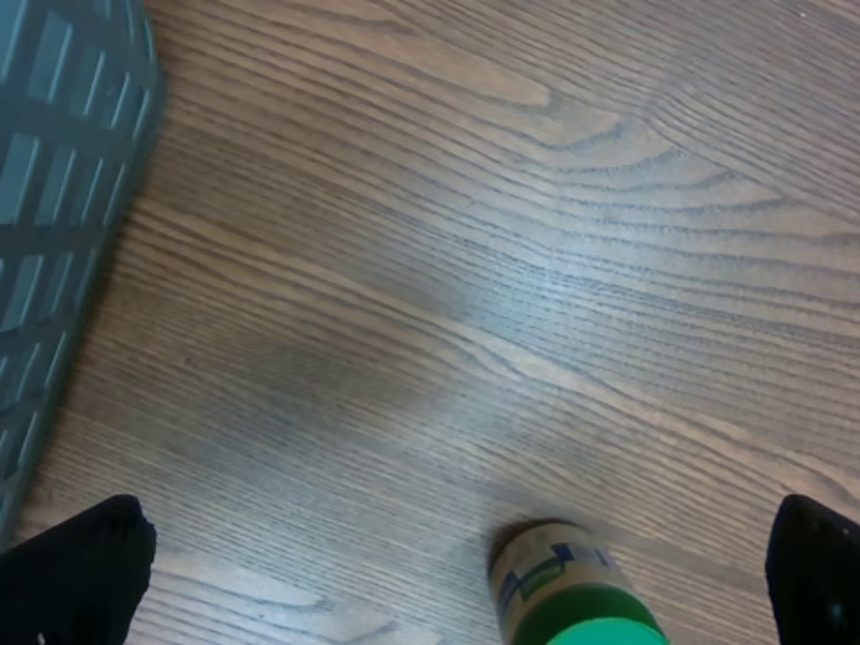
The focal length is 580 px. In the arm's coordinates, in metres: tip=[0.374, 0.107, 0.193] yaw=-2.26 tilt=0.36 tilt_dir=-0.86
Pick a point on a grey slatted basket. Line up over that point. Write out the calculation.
Grey slatted basket: at (9, 86)
Going straight down, the gripper lands at: (404, 352)
Error right in the picture ≈ -0.105 m
Error up in the picture ≈ 0.088 m
Picture right, in the arm's axes = (cos(yaw), sin(yaw)) = (cos(-2.26), sin(-2.26)) = (-0.636, -0.772)
Picture up, in the arm's axes = (-sin(yaw), cos(yaw)) = (0.772, -0.636)
Move = error right × picture right + error up × picture up = -0.105 × (-0.636, -0.772) + 0.088 × (0.772, -0.636) = (0.135, 0.025) m
New position = tip + move = (0.374, 0.107) + (0.135, 0.025) = (0.509, 0.132) m
Distance to move = √(0.135² + 0.025²) = 0.137 m
Lined up already (within 0.02 m)? 0.137 ≥ 0.02, so no
